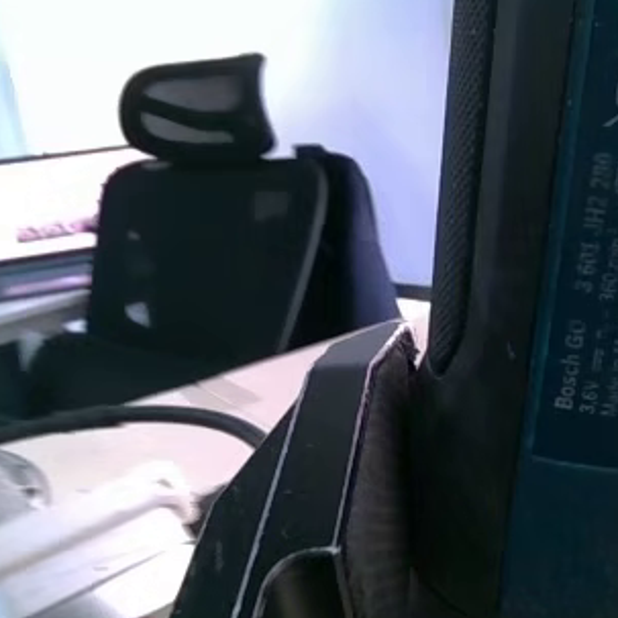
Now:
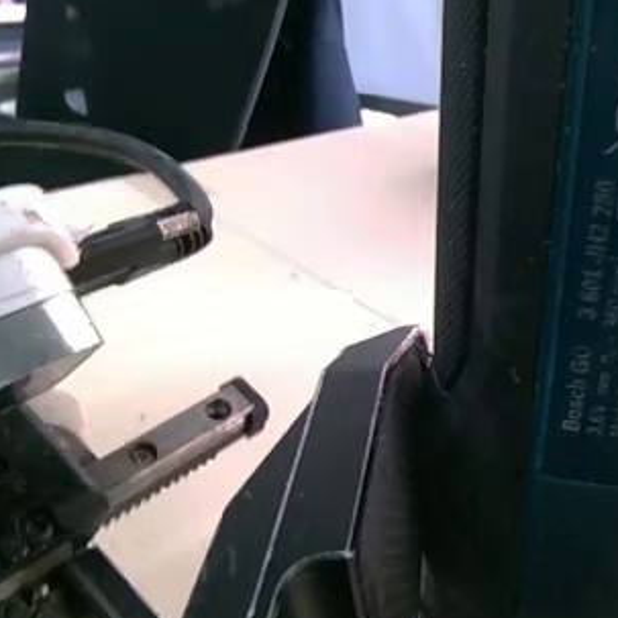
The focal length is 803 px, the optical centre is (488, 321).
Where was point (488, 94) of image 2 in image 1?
on the gripper
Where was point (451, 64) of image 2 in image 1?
on the gripper
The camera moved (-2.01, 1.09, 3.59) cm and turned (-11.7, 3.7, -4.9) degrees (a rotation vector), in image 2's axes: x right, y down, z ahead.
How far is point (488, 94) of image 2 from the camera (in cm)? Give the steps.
Same point in image 1: it moves with the camera, so can't triangulate
Depth by eye ≈ 6.5 cm
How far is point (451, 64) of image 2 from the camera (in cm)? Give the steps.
Same point in image 1: it moves with the camera, so can't triangulate
Depth by eye ≈ 6.8 cm
